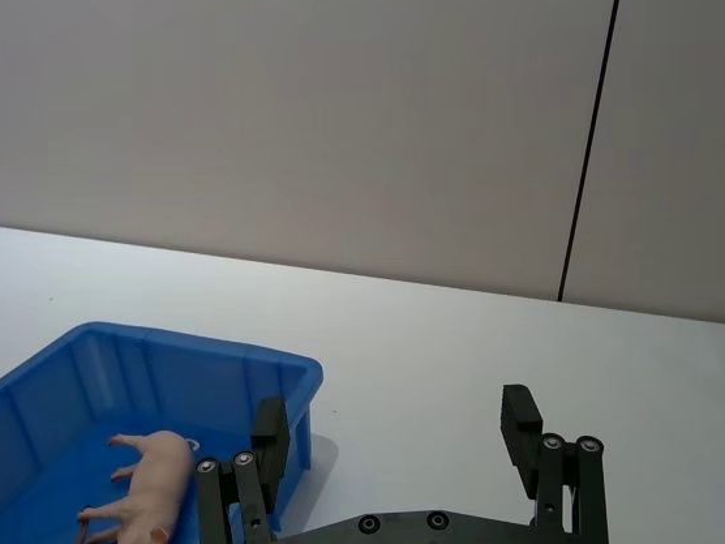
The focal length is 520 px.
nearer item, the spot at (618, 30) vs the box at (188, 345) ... The box at (188, 345)
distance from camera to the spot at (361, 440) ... 356 mm
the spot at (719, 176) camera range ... 439 mm
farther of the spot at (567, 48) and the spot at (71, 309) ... The spot at (71, 309)
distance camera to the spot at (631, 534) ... 289 mm
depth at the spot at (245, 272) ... 578 mm
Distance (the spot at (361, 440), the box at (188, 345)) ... 134 mm
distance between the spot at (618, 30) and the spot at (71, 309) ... 559 mm
